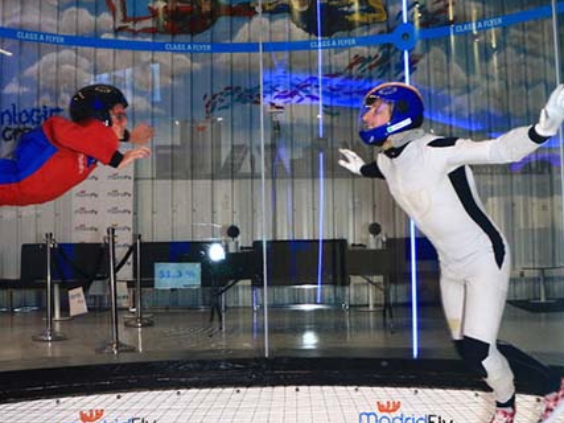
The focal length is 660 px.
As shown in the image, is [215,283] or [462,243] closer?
[462,243]

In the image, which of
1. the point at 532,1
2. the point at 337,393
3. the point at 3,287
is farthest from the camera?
the point at 3,287

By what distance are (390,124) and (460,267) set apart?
0.71m

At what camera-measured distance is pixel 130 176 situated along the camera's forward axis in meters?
8.47

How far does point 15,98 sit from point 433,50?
15.5ft

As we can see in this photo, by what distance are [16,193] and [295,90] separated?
12.1ft

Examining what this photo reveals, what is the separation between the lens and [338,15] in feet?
21.2

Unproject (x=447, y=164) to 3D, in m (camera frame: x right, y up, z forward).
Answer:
(0.72, 0.20, 2.88)

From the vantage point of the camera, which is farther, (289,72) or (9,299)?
(9,299)

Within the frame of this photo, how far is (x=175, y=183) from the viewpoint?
26.8 feet

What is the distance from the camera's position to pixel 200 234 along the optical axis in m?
8.10

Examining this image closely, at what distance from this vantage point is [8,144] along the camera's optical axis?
5.75 meters

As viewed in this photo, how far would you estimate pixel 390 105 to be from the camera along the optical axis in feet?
9.85

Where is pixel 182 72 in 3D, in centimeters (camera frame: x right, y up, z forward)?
(-121, 170, 805)

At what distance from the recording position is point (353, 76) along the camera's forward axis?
6477 mm

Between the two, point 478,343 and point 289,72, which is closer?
point 478,343

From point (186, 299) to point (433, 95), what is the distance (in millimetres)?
3823

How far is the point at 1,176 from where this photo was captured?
11.0ft

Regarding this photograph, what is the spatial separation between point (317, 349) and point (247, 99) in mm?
3559

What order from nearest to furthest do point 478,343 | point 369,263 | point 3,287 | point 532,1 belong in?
point 478,343 < point 532,1 < point 369,263 < point 3,287

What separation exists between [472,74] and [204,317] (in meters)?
3.76

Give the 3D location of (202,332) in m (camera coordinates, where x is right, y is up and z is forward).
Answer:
(-0.80, -1.22, 6.72)

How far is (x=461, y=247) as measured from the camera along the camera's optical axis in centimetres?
288
